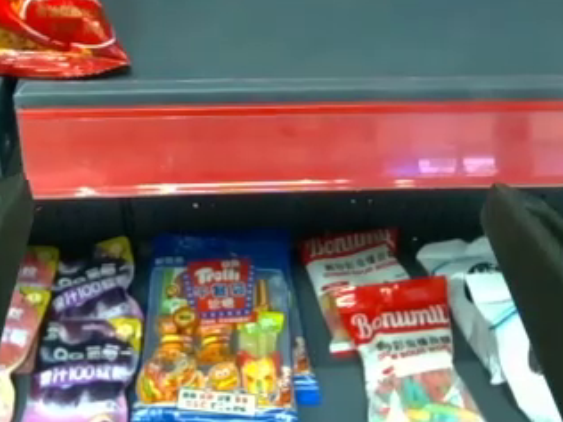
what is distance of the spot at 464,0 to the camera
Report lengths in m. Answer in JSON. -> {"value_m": 0.309}
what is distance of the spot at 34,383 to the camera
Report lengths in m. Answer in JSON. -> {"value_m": 0.488}
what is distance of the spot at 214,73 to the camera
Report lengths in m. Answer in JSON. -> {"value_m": 0.244}
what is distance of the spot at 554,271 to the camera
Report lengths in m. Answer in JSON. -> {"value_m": 0.107}
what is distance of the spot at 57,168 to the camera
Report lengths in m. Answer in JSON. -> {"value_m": 0.228}
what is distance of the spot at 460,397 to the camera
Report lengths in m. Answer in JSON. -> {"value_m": 0.519}
